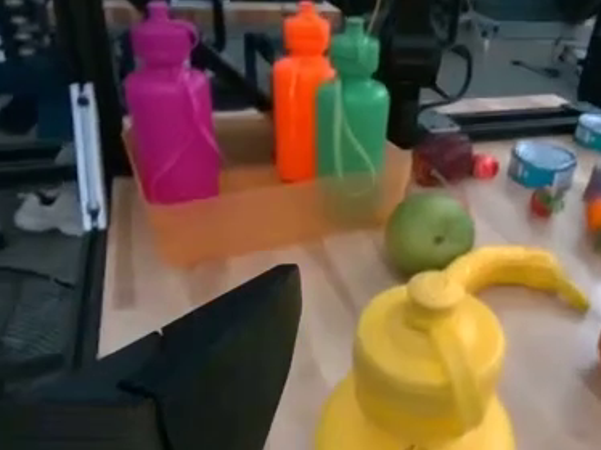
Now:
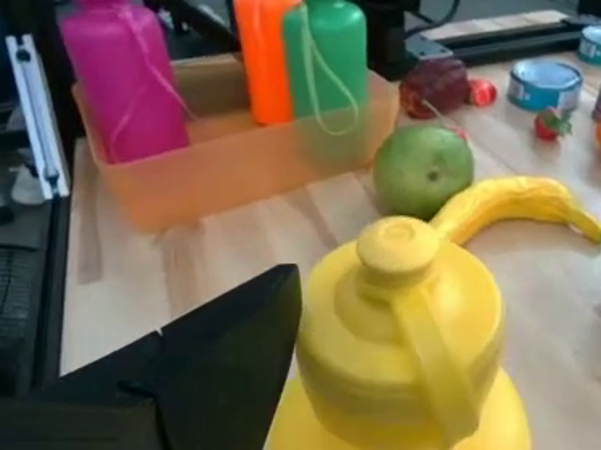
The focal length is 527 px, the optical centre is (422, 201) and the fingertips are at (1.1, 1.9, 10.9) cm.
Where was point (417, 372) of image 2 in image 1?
[446, 377]
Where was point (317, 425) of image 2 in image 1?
[361, 417]
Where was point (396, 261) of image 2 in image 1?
[435, 300]
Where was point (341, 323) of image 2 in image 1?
[390, 342]
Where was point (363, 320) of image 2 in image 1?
[407, 340]
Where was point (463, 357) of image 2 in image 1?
[476, 370]
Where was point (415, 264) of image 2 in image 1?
[448, 303]
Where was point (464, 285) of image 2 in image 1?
[478, 324]
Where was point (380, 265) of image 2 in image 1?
[423, 302]
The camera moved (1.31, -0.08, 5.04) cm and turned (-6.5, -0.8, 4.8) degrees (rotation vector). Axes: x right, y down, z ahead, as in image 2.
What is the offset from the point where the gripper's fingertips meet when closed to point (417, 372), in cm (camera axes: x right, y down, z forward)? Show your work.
In image 1: (446, 377)
Lens distortion: small
With the camera's turn undone = (446, 377) rotated by (6.5, 0.8, -4.8) degrees = (464, 310)
Parallax in y = 310 - 372 = -62 px
Pixels from centre = 310 - 201 = 109 px
Depth = (focal length * move down - pixels from centre * move ahead) / parallax = (527 * (-0.08) - 109 * 5.04) / (-62) = (-42.16 - 549.36) / (-62) = -591.52 / (-62) = 9.5 cm
Right of the camera = (x - centre x) * depth / focal length = (417 - 422) * 9.5 / 527 = -0.1 cm
Down from the camera = (y - centre y) * depth / focal length = (372 - 201) * 9.5 / 527 = 3.1 cm
From the fingertips = (right, down, depth) - fingertips = (-0.1, 3.1, 9.5) - (1.1, 1.9, 10.9) = (-1.2, 1.2, -1.4) cm
Is that point where the fingertips would close? yes
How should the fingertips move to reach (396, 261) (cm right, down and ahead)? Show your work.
In image 1: (435, 300)
Lens distortion: small
With the camera's turn undone = (435, 300) rotated by (6.5, 0.8, -4.8) degrees = (448, 238)
Parallax in x = 448 - 396 = 52 px
Pixels from centre = 448 - 422 = 26 px
Depth = (focal length * move right - pixels from centre * move ahead) / parallax = (527 * 1.31 - 26 * 5.04) / 52 = (690.37 - 131.04) / 52 = 559.33 / 52 = 10.8 cm
Right of the camera = (x - centre x) * depth / focal length = (396 - 422) * 10.8 / 527 = -0.5 cm
Down from the camera = (y - centre y) * depth / focal length = (261 - 201) * 10.8 / 527 = 1.2 cm
From the fingertips = (right, down, depth) - fingertips = (-0.5, 1.2, 10.8) - (1.1, 1.9, 10.9) = (-1.6, -0.7, -0.1) cm
Is that point where the fingertips would close? yes
